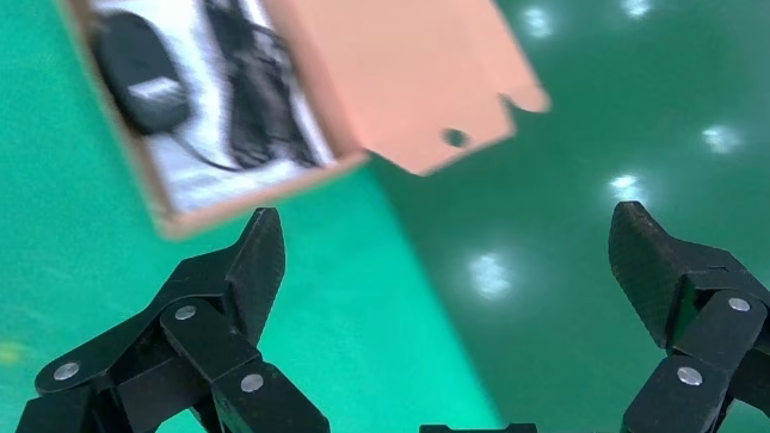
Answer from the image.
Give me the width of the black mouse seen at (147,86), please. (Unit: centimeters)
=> About 5.4 centimeters
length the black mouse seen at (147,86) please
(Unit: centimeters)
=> About 10.8 centimeters
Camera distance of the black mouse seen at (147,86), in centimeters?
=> About 42.8 centimeters
